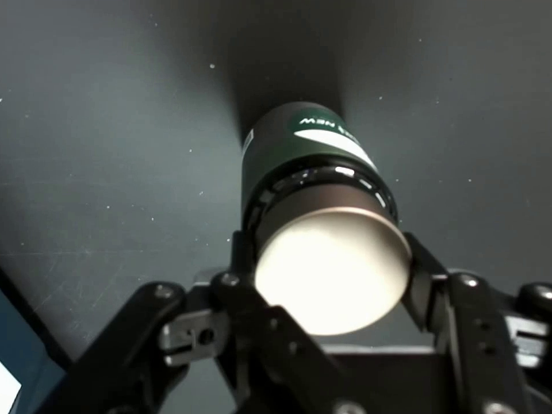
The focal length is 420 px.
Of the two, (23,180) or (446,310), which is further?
(23,180)

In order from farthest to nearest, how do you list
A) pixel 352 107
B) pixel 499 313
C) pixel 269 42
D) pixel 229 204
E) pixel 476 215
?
pixel 476 215, pixel 229 204, pixel 352 107, pixel 269 42, pixel 499 313

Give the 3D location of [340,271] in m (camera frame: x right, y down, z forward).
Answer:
(0.021, 0.022, 0.142)

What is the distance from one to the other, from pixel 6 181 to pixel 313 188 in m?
0.209

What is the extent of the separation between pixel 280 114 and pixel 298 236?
97 millimetres

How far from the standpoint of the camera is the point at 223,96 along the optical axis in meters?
0.245

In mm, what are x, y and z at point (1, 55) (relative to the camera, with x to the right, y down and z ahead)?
(-148, -82, 219)

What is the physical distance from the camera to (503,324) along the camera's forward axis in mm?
100

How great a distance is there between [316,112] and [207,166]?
8.3 centimetres

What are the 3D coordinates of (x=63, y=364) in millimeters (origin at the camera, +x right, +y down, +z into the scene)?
(-169, 126, 325)

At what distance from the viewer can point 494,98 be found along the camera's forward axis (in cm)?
26.8

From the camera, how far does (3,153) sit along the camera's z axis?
24.3 cm

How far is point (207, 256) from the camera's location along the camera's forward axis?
0.296 metres

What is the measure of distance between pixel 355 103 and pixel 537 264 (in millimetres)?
202

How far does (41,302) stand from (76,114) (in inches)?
5.80

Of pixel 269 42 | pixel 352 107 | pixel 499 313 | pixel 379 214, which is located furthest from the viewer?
pixel 352 107

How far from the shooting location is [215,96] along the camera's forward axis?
24.5 centimetres

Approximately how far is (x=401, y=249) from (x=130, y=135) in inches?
6.97

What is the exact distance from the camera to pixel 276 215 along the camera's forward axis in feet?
0.468

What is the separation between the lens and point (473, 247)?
32.2 centimetres

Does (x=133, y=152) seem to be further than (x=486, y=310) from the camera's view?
Yes

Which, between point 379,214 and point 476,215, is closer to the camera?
point 379,214

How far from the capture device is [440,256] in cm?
32.1
